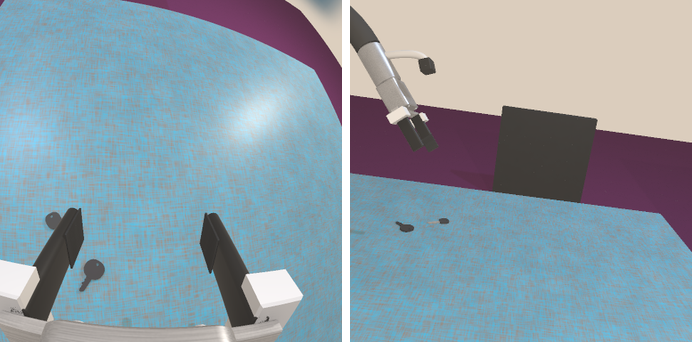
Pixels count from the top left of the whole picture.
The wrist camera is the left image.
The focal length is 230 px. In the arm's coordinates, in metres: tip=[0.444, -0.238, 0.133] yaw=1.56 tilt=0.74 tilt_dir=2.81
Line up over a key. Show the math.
Key: pixel (92, 272)
Spot straight below the gripper: (104, 242)
Gap right in the image ≈ -0.015 m
Gap up in the image ≈ -0.041 m
Image right, in the arm's axes = (cos(yaw), sin(yaw)) = (cos(1.56), sin(1.56)) = (0.011, 1.000)
Image up, in the arm's axes = (-sin(yaw), cos(yaw)) = (-1.000, 0.011)
Move = gap right × image right + gap up × image up = -0.015 × (0.011, 1.000) + (-0.041) × (-1.000, 0.011) = (0.041, -0.015) m
New position = tip + move = (0.444, -0.238) + (0.041, -0.015) = (0.485, -0.253) m
Length of the move = √(0.041² + (-0.015)²) = 0.044 m
Lined up to begin with (within 0.02 m)? 0.044 ≥ 0.02, so no
